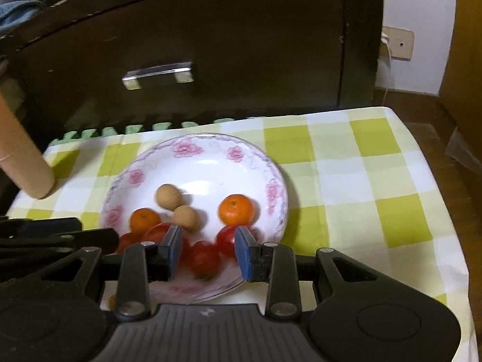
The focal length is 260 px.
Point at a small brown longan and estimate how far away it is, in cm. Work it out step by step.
Location: (184, 216)
Opposite edges: (174, 211), (199, 222)
Size in pixels = √((199 − 174)² + (222 − 211)²) = 27 px
Actual size ≈ 2.5 cm
Depth = focal length × actual size ÷ size in pixels = 260 × 2.5 ÷ 27 = 24.1 cm
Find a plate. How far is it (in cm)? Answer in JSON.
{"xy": [209, 166], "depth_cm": 28.2}
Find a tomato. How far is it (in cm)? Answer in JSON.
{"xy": [204, 257], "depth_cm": 19.8}
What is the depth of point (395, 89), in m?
0.605
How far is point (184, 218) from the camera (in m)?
0.230
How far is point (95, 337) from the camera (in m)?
0.043
